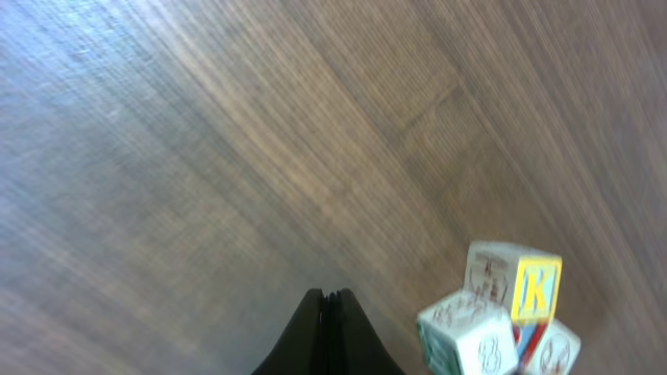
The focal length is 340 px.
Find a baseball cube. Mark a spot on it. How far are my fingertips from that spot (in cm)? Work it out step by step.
Where the fingertips would meet: pixel (330, 308), depth: about 9.5 cm
Baseball cube: pixel (464, 324), depth: about 14.7 cm
Forward = object depth - fingertip depth = 14.7 - 9.5 = 5.2 cm
Right of the fingertips: about 5.8 cm
Down from the fingertips: about 2.6 cm
Total distance = sqrt(forward^2 + right^2 + down^2) = sqrt(5.2^2 + 5.8^2 + 2.6^2) = 8.2 cm
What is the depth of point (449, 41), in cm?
16.3
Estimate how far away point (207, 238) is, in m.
0.127
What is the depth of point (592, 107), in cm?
20.7
